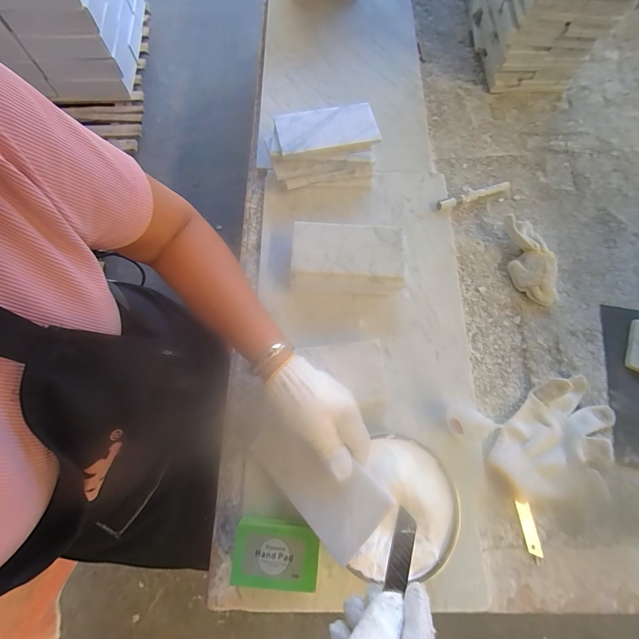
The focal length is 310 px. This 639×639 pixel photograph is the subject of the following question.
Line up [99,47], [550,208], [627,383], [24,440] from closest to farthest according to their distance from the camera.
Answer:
[24,440]
[627,383]
[550,208]
[99,47]

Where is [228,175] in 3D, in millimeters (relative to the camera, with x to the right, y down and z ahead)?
(-413, -653, 1402)

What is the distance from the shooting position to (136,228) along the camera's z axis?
27.1cm

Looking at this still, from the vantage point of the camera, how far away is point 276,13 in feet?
1.993

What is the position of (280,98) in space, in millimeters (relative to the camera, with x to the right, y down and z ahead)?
(-68, -383, 536)

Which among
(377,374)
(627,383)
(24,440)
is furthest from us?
(627,383)

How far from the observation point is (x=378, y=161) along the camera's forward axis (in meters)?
0.519

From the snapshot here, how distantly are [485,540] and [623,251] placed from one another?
0.494 metres

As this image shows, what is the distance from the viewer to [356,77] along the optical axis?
0.544 meters

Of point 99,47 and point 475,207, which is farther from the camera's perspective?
point 99,47

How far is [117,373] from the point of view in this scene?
24.1cm

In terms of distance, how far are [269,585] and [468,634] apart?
109.7 cm

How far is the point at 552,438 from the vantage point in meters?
0.405

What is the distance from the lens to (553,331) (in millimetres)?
459

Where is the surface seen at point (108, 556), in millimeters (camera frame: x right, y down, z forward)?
(-309, 347, 454)

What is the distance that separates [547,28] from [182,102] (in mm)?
1372

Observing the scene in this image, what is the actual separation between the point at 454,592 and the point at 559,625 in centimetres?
110.9

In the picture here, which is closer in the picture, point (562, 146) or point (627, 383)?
point (627, 383)

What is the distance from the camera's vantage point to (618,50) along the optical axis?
24.82 inches

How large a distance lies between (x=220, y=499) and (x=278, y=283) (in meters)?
0.297

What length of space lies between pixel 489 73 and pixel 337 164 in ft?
1.262

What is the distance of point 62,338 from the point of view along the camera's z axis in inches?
7.90

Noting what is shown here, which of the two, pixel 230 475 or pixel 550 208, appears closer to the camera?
pixel 230 475
